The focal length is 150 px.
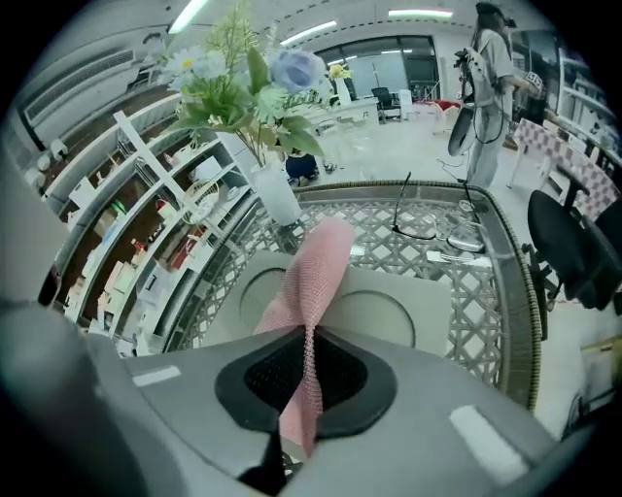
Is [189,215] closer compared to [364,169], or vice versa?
[364,169]

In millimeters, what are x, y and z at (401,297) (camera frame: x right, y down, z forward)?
(77, 39, 110)

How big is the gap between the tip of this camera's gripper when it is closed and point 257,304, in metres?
0.08

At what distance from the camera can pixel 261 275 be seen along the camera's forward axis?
18.2 centimetres

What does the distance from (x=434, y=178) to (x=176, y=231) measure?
330.9 centimetres

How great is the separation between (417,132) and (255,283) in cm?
360.2

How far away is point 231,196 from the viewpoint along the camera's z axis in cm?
196.4

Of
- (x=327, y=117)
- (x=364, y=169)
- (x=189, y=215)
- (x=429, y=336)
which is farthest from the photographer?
(x=189, y=215)

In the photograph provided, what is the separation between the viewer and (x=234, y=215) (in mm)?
2041

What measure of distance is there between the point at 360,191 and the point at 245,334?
0.33 meters

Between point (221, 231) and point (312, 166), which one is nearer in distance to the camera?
point (312, 166)

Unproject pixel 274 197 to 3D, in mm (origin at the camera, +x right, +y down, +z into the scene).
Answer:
(-68, -101, 258)

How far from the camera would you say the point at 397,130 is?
7.360ft

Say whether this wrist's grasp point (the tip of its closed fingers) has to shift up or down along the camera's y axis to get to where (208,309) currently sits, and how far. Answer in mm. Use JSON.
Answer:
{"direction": "down", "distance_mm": 67}

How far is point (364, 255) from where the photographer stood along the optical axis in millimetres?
218

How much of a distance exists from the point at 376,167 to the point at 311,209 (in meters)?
1.73

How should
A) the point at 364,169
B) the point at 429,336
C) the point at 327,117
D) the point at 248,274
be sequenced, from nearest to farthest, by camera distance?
the point at 429,336, the point at 248,274, the point at 327,117, the point at 364,169

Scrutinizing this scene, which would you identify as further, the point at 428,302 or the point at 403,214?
the point at 403,214

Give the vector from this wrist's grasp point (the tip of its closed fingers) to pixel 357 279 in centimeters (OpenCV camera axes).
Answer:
(5.0, -2.7, 2.6)

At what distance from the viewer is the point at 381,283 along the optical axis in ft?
0.40

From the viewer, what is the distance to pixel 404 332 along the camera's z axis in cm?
9.6

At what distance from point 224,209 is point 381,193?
2183mm

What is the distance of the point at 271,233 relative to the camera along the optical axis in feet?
1.09

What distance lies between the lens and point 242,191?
2.08 metres

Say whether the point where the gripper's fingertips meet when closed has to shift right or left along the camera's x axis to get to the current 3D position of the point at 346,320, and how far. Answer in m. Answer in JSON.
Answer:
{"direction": "right", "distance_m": 0.037}

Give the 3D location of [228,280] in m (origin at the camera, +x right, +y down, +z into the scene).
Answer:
(-0.178, 0.061, 0.289)

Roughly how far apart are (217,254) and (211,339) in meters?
0.25
